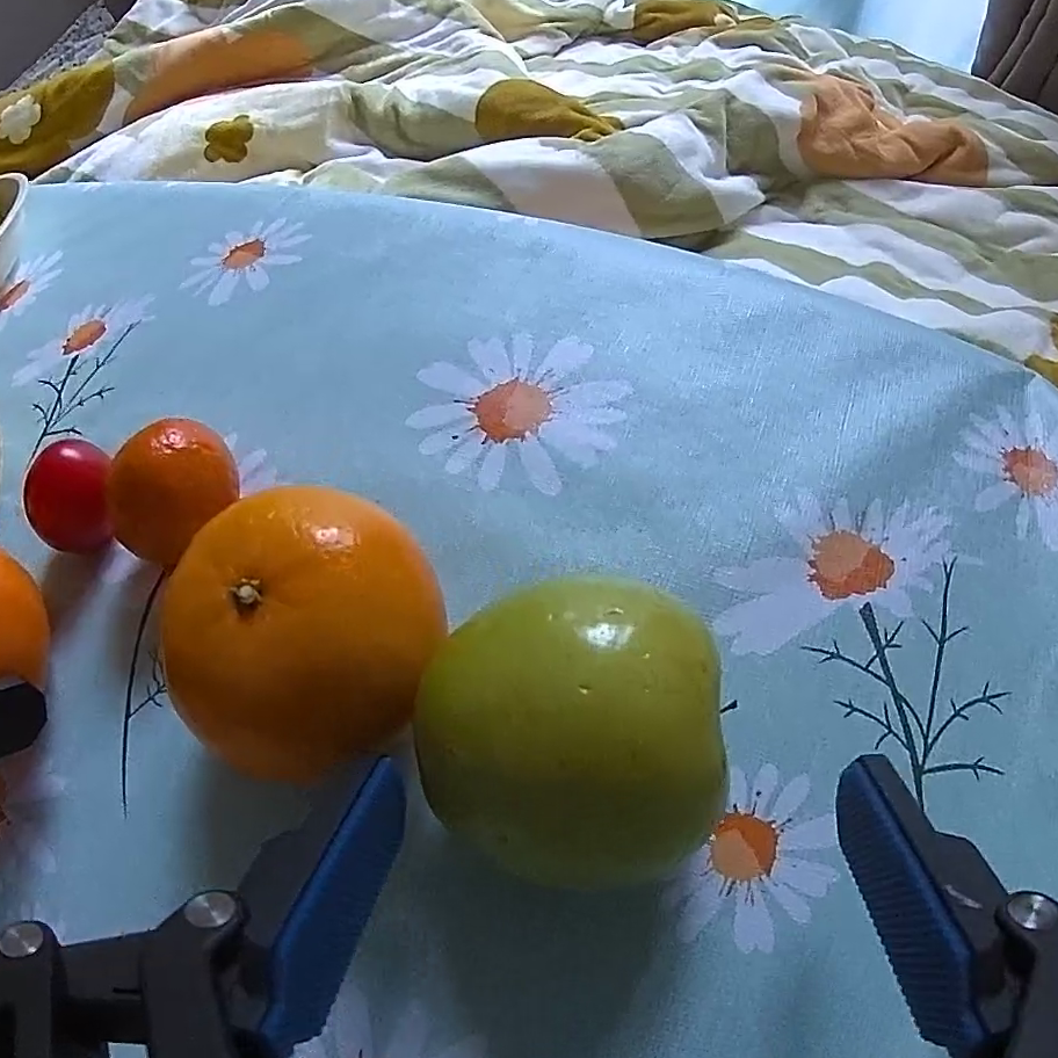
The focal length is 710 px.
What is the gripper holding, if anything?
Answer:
The gripper isn't holding anything; its jaws are open.
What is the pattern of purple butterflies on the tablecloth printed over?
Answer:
The pattern is daisies, not butterflies, on light blue.
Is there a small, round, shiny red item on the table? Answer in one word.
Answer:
Yes
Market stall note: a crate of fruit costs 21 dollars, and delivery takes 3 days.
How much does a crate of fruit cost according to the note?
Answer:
A crate of fruit costs 21 dollars.
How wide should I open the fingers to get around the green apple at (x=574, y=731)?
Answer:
My estimate is 50 millimeters.
